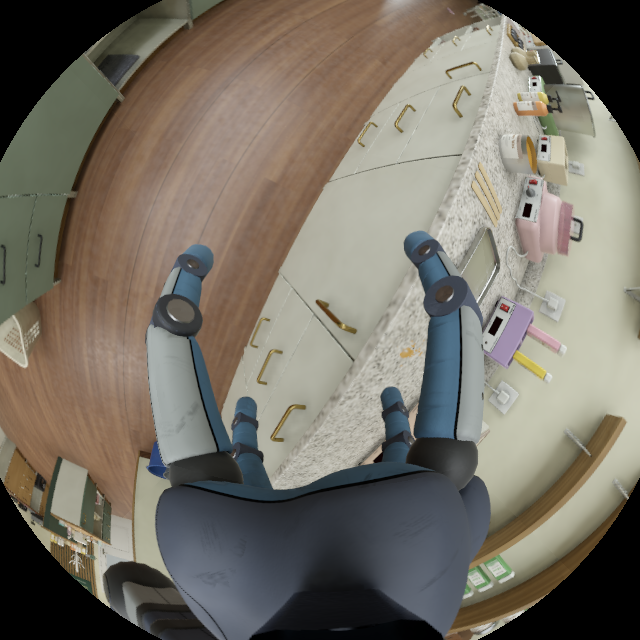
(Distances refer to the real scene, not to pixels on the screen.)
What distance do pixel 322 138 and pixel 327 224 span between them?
0.61m

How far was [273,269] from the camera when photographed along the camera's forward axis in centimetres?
107.6

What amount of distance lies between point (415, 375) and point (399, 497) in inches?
18.53

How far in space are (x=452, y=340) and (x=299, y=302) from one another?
25.81 inches

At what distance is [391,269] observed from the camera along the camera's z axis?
39.3 centimetres

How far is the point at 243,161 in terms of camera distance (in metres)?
0.77

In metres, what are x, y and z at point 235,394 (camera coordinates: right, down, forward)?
(-0.452, 0.398, 1.042)

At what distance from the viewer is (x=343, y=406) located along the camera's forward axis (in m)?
0.38

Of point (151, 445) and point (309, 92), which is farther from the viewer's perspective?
point (151, 445)

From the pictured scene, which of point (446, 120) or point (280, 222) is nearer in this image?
point (446, 120)

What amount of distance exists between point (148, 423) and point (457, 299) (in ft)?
6.34

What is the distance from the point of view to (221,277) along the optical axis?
38.97 inches

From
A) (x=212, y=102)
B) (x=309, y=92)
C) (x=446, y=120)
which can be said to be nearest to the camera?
(x=446, y=120)

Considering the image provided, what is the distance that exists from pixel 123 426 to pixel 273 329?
5.450 feet

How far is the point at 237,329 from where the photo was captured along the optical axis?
1.14 m

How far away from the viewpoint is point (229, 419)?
103.2 centimetres

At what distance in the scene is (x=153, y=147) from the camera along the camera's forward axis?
0.55 meters

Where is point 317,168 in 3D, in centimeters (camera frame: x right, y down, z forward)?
(-1.3, -77.3, 91.0)

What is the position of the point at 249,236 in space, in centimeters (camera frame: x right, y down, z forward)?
(-34.3, -40.7, 95.6)

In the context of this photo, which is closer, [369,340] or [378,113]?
[369,340]

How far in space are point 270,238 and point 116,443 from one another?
223.3 cm

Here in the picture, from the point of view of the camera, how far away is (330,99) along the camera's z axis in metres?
0.72

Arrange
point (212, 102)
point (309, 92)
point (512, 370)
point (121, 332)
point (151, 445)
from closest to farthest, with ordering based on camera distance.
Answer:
point (512, 370), point (212, 102), point (309, 92), point (121, 332), point (151, 445)
